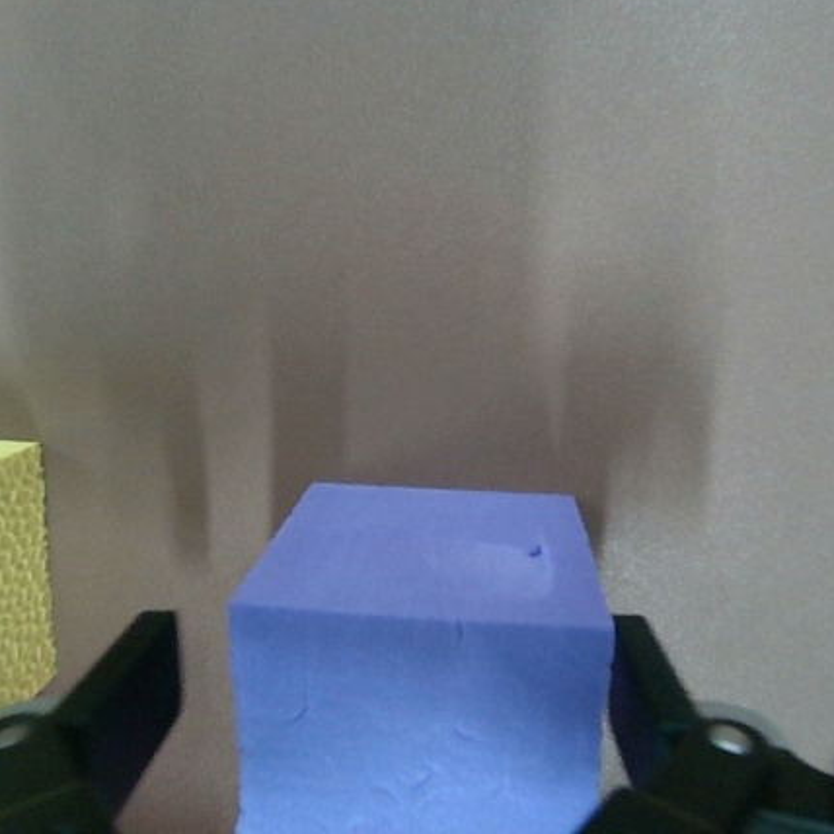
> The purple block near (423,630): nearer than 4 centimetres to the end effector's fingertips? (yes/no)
no
